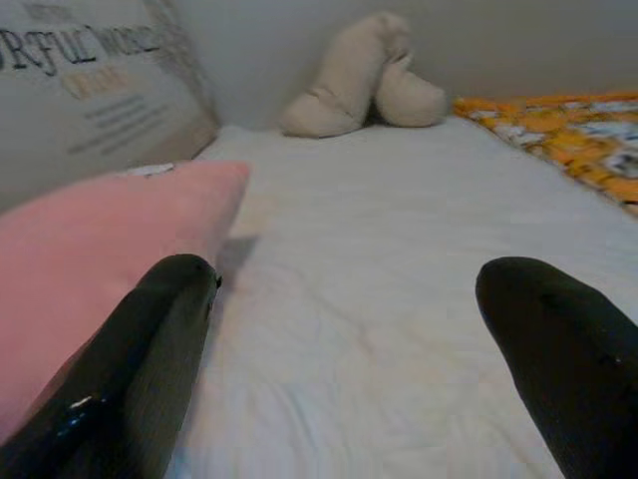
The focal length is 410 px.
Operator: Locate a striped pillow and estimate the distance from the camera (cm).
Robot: I'd need a view that shows the striped pillow, and this one doesn't.
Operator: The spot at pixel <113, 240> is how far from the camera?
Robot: Looks like 31.5 cm.
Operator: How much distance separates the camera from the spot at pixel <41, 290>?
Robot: Maybe 25.8 cm.
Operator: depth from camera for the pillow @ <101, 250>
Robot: Depth: 30.1 cm.
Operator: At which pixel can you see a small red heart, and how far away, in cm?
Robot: The camera can't see the small red heart from here.
